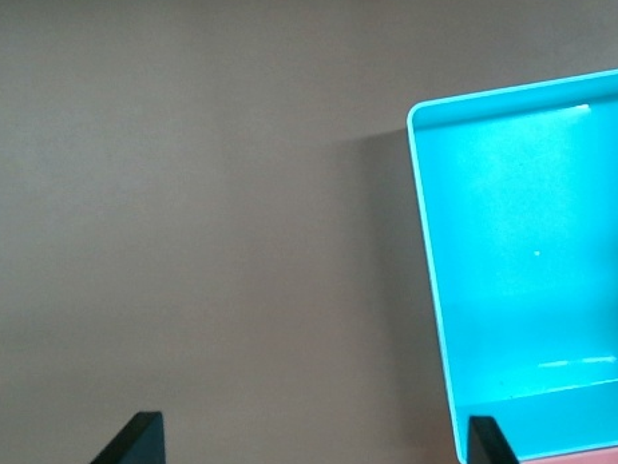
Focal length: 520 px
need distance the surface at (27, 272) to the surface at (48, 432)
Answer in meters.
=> Roughly 0.177 m.
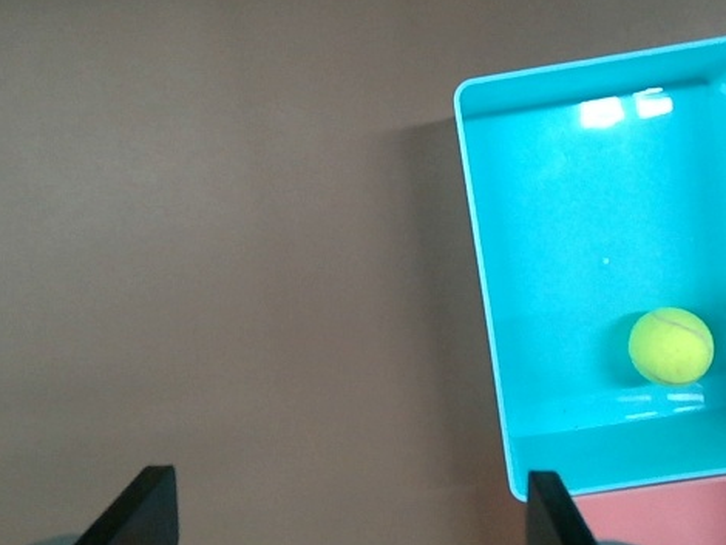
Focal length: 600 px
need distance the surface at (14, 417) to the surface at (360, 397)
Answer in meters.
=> Roughly 0.333 m.
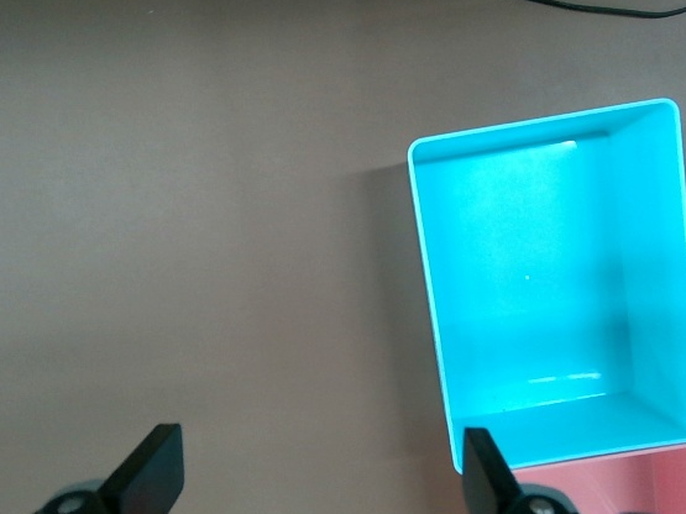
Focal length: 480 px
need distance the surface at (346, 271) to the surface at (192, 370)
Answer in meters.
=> Roughly 0.211 m.
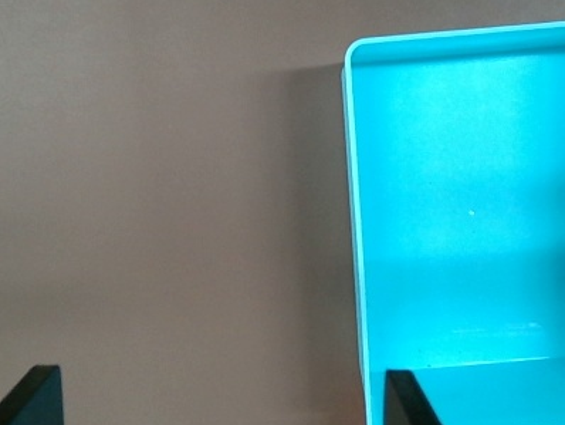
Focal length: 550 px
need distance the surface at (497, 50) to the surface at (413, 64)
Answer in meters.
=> Roughly 0.073 m.
